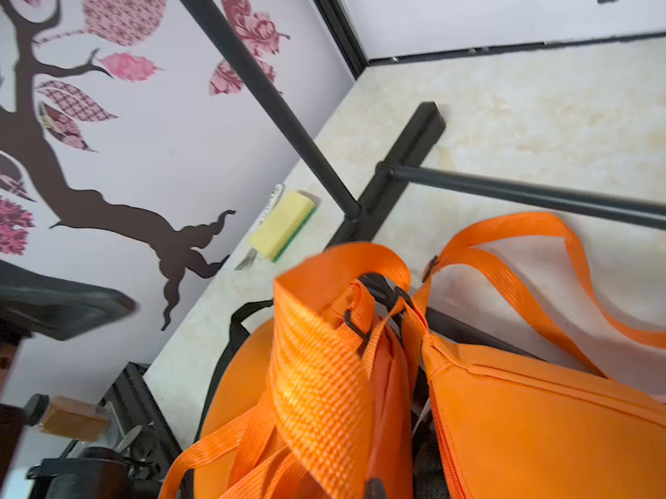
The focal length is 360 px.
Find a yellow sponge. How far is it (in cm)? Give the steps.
Location: (293, 208)
Edge pixels: (258, 253), (303, 195)
Size in the image = √((303 - 258)² + (253 - 195)²) = 73 px
True size ≈ 11.6 cm
Depth = focal length × true size / size in the image = 360 × 11.6 / 73 = 57.2 cm
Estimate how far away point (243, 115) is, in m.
0.677
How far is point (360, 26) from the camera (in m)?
0.720
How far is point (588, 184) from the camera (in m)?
0.381
